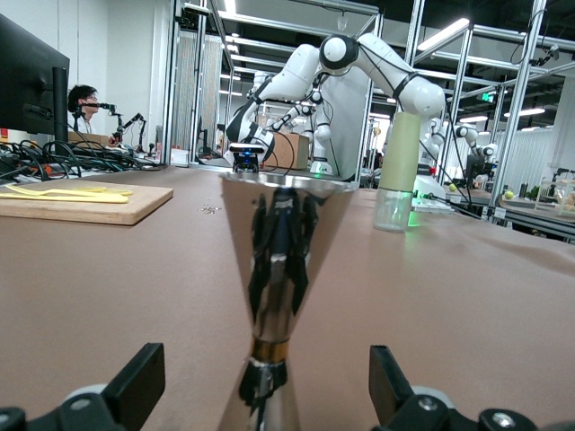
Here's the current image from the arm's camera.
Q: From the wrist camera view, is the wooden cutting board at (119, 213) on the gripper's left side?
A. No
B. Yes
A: B
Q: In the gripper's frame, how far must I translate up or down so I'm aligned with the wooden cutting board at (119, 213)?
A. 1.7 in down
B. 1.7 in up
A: B
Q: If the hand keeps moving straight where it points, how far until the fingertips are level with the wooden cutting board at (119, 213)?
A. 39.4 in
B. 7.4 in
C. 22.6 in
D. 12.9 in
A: D
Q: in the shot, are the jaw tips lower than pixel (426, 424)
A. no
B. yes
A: A
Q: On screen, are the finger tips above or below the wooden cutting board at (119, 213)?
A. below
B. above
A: A
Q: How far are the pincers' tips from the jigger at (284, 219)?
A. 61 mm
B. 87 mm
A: B
